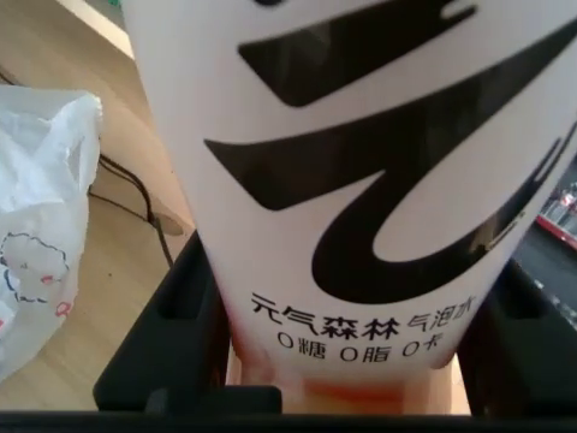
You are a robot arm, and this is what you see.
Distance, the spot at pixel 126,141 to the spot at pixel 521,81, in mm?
~595 millimetres

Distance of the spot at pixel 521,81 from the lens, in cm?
~4.1 centimetres

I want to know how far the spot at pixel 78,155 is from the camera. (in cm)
~36.1 centimetres

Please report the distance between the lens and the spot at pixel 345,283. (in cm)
~6.2 centimetres

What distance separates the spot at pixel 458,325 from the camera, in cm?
~7.6 centimetres

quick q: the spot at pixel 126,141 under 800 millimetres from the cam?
yes

